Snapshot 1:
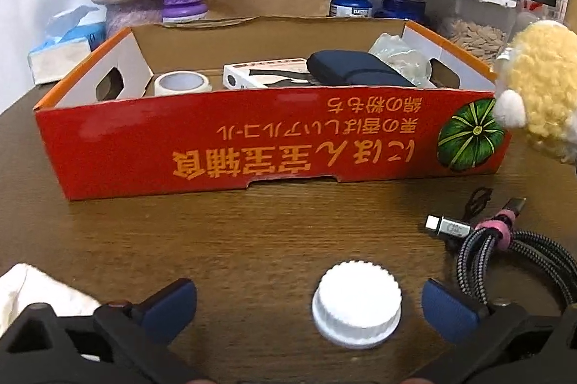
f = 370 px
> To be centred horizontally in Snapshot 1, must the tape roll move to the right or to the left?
right
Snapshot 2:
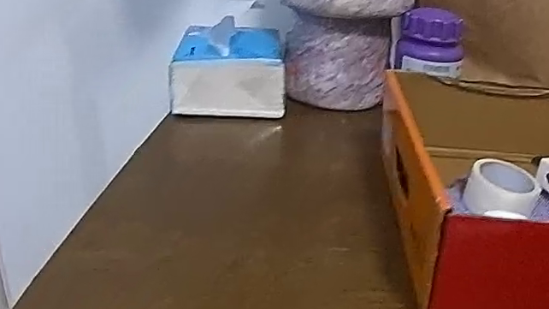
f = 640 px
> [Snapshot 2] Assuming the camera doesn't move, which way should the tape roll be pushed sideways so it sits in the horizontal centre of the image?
left
